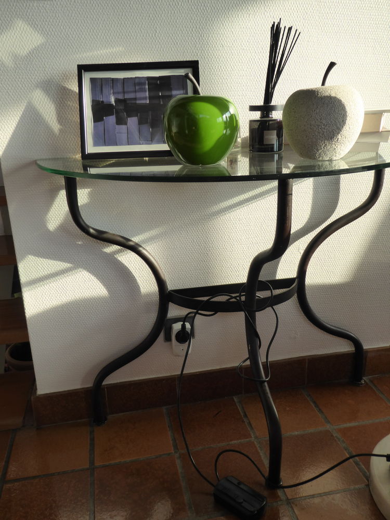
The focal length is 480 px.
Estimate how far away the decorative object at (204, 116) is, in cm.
93.8
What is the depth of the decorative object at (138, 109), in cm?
111.1
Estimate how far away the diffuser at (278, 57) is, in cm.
110.7
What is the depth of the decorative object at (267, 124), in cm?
110.7
